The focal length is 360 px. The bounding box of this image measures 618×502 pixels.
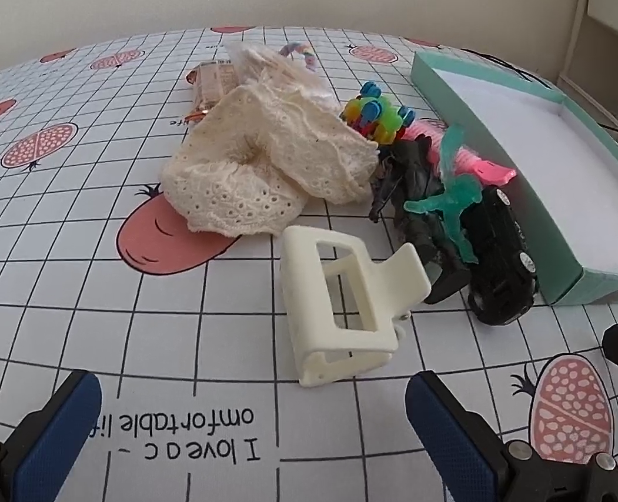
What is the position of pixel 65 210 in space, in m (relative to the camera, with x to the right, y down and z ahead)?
(-0.141, -0.026, 0.177)

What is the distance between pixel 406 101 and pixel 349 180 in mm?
193

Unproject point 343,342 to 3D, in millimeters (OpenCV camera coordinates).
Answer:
(11, 28, 107)

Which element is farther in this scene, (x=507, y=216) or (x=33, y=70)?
(x=33, y=70)

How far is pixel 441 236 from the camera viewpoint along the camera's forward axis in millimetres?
157

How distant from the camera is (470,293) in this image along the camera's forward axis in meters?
0.156

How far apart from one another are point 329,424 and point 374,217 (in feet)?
0.277

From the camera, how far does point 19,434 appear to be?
5.8 cm

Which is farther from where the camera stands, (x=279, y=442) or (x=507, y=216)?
(x=507, y=216)

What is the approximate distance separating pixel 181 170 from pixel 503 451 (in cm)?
17.3

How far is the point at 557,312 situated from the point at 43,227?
290mm

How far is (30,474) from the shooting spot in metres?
0.050

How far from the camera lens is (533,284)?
128mm

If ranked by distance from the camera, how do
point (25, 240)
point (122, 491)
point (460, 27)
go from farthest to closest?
point (460, 27) > point (25, 240) > point (122, 491)

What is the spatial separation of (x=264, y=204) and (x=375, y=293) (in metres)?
0.065

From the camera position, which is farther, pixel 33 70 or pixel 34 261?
pixel 33 70

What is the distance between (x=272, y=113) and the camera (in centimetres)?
15.5

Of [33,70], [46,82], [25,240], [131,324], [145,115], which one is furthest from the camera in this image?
[33,70]

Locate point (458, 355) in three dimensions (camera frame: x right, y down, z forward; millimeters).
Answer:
(64, 42, 139)

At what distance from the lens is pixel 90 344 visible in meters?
0.124

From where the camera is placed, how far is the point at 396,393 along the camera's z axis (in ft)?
0.414

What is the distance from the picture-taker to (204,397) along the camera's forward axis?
118mm
